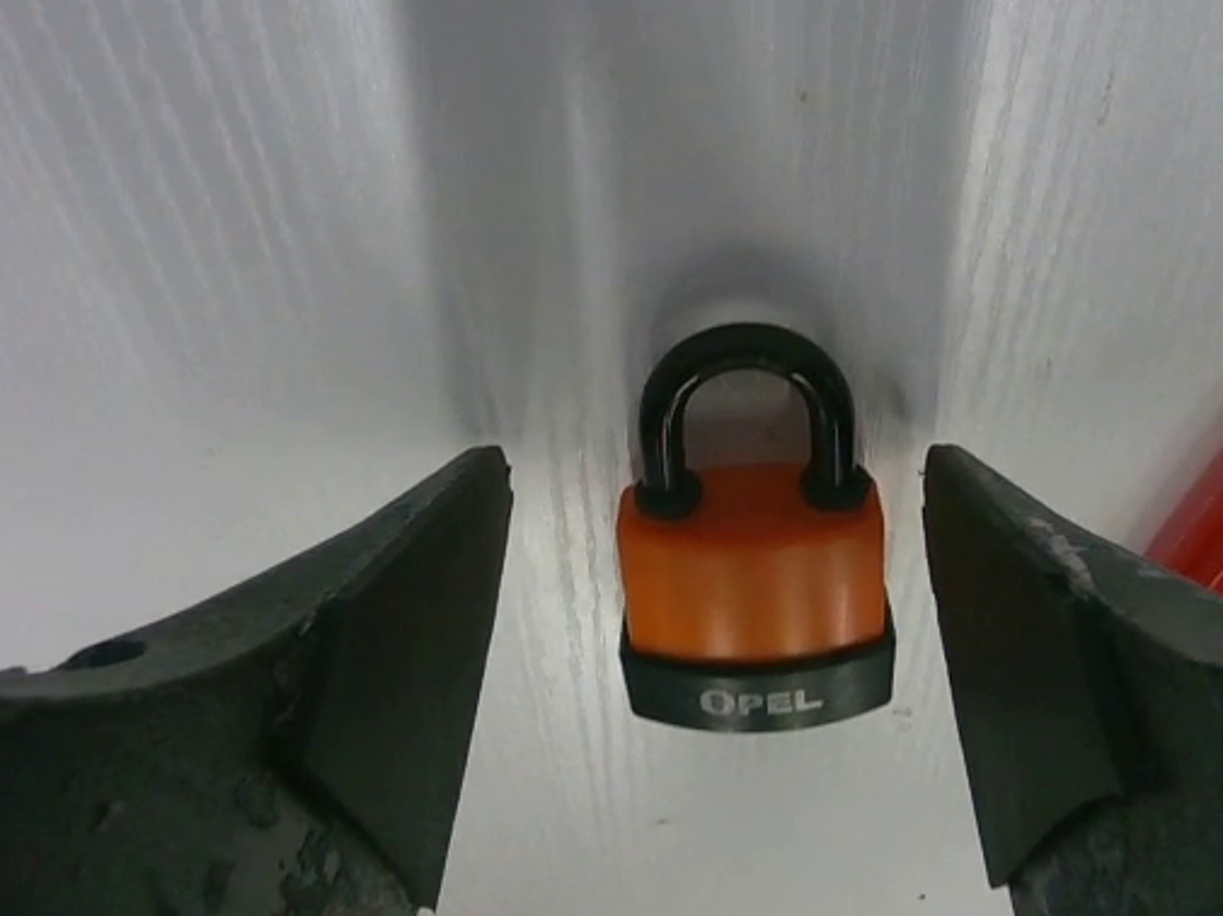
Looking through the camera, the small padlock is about 14.7 centimeters away.
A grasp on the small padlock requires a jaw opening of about 4.0 centimeters.
